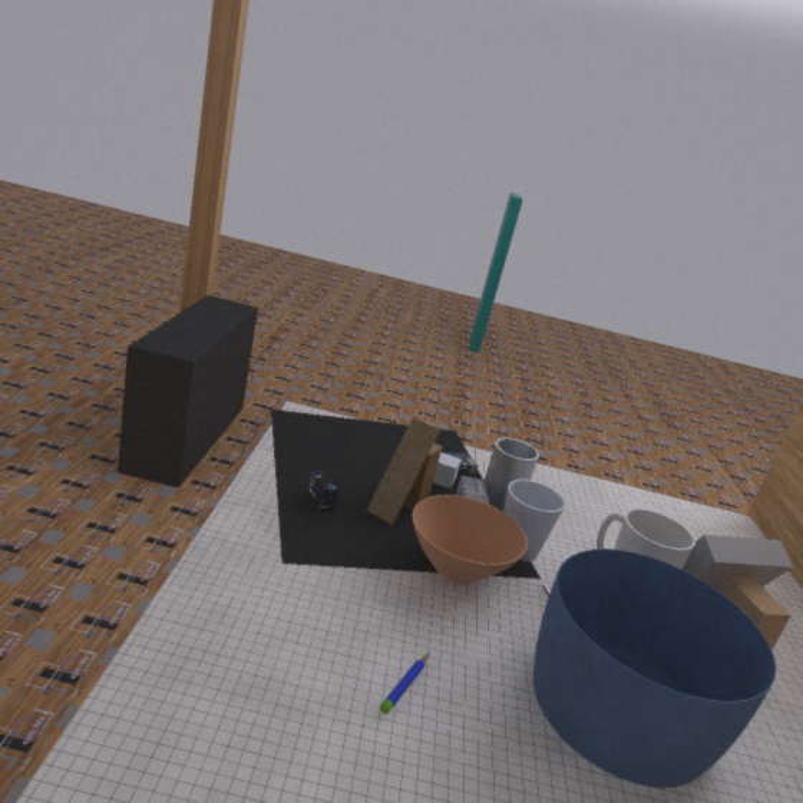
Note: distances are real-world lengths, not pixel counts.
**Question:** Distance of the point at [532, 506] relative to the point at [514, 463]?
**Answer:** about 3 in

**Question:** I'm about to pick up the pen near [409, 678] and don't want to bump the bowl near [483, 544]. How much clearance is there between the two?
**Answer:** about 4 in

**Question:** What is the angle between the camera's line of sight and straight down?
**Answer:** about 68°

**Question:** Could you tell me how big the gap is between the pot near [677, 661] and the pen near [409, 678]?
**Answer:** about 4 in

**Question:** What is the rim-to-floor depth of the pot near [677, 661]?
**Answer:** about 5 in

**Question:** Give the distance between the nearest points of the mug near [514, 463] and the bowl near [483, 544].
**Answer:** about 4 in

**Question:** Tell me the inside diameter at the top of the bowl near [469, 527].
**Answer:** about 6 in

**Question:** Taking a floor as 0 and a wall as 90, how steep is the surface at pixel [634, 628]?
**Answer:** about 80°

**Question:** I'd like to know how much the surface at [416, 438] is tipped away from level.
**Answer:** about 60°

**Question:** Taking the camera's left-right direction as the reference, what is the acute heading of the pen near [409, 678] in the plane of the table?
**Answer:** about 61°

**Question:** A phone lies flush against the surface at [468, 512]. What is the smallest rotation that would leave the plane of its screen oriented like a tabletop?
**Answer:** about 60°

